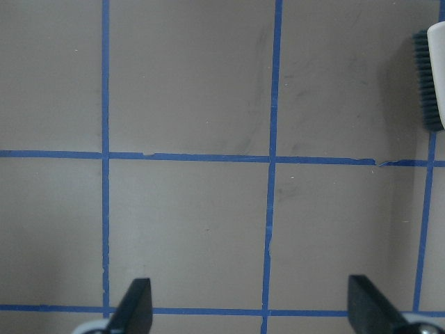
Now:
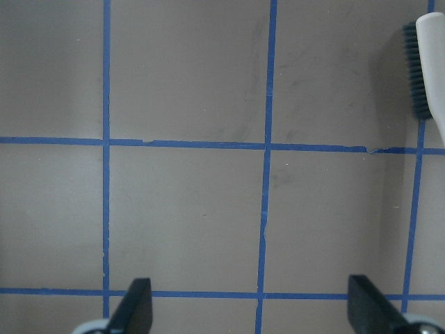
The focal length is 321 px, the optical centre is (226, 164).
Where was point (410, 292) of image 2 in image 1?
[420, 309]
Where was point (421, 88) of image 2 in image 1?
[433, 99]
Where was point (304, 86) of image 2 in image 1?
[310, 97]
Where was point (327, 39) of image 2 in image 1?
[334, 48]
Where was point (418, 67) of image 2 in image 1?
[430, 78]
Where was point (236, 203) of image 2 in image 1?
[240, 218]
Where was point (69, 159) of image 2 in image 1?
[67, 173]
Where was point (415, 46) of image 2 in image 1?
[426, 55]
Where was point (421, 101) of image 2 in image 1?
[432, 112]
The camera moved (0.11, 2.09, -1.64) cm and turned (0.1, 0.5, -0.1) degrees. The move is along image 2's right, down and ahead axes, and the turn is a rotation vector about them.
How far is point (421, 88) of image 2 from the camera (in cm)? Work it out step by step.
In image 1: (433, 99)
Lens distortion: small
Without the rotation = (433, 99) rotated by (-0.1, -0.5, 0.1) degrees = (429, 100)
Parallax in y = 100 - 88 = 12 px
Pixels from centre = 100 - 164 = -64 px
Depth = (focal length * move down - pixels from centre * move ahead) / parallax = (321 * 2.09 - (-64) * (-1.64)) / 12 = (670.89 - 104.96) / 12 = 565.93 / 12 = 47.2 cm
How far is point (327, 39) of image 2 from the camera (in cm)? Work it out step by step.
In image 1: (334, 48)
Lens distortion: small
Without the rotation = (334, 48) rotated by (-0.1, -0.5, 0.1) degrees = (331, 49)
Parallax in y = 49 - 39 = 10 px
Pixels from centre = 49 - 164 = -115 px
Depth = (focal length * move down - pixels from centre * move ahead) / parallax = (321 * 2.09 - (-115) * (-1.64)) / 10 = (670.89 - 188.6) / 10 = 482.29 / 10 = 48.2 cm
